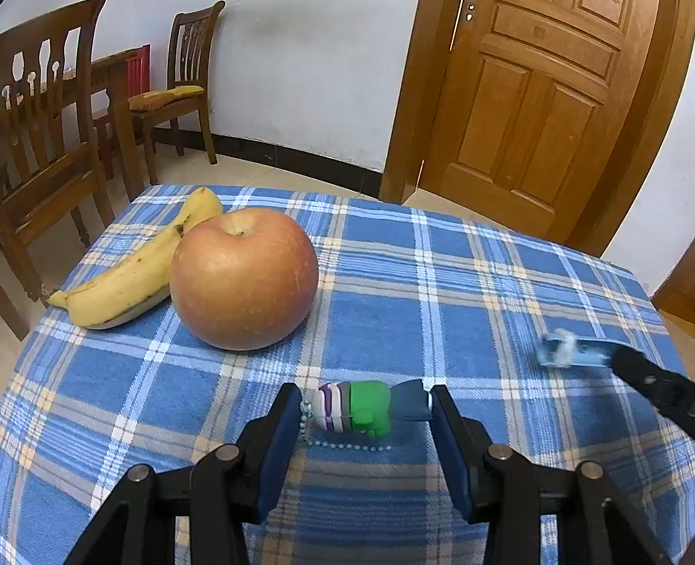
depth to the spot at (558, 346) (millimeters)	152
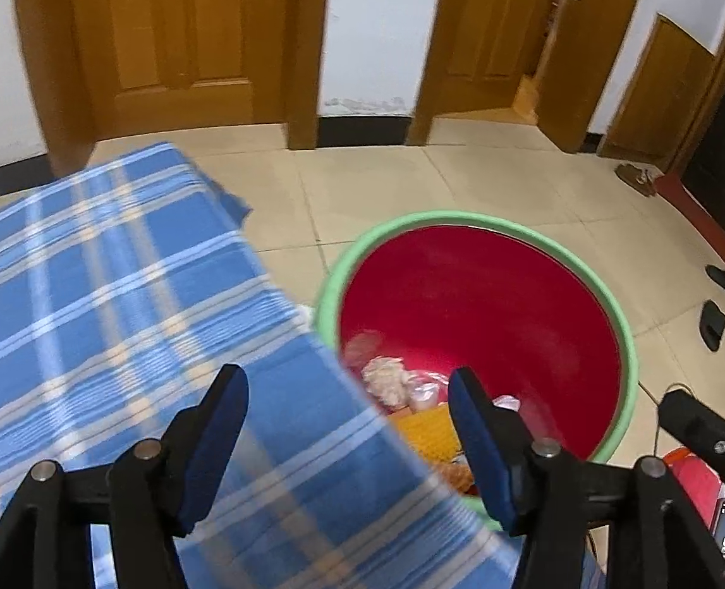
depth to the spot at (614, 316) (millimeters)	267
